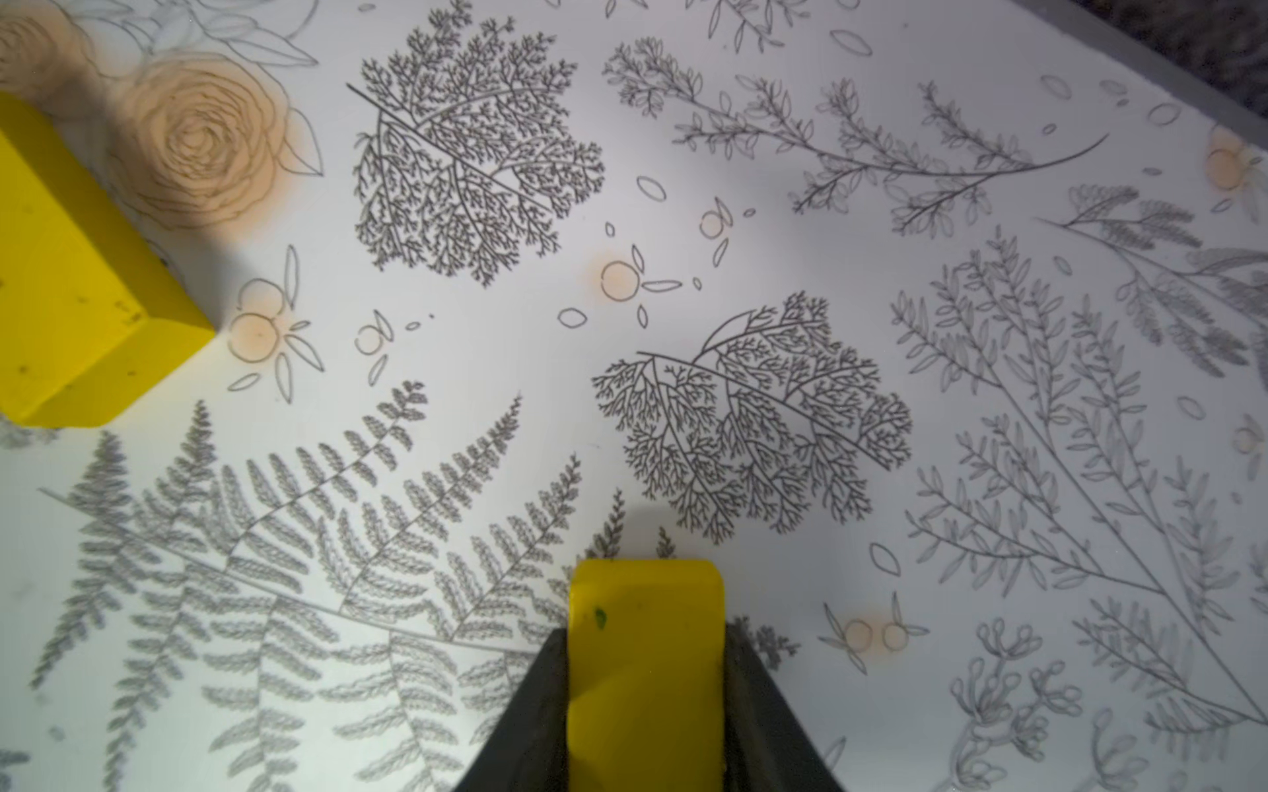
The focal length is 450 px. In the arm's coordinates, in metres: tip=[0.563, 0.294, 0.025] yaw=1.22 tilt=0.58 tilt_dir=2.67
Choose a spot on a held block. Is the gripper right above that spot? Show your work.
Held block: at (644, 699)
Spot straight below the gripper: (642, 652)
Gap right in the picture ≈ -0.001 m
Gap up in the picture ≈ 0.000 m
Picture right, in the arm's axes = (cos(yaw), sin(yaw)) = (cos(1.22), sin(1.22)) = (0.344, 0.939)
Picture up, in the arm's axes = (-sin(yaw), cos(yaw)) = (-0.939, 0.344)
Move = gap right · picture right + gap up · picture up = -0.001 · (0.344, 0.939) + 0.000 · (-0.939, 0.344) = (0.000, -0.001) m
Goal = tip + move = (0.563, 0.294) + (0.000, -0.001) = (0.563, 0.293) m
Length of the move = √(0.000² + (-0.001)²) = 0.001 m
Lined up (within 0.02 m)? 0.001 < 0.02, so yes
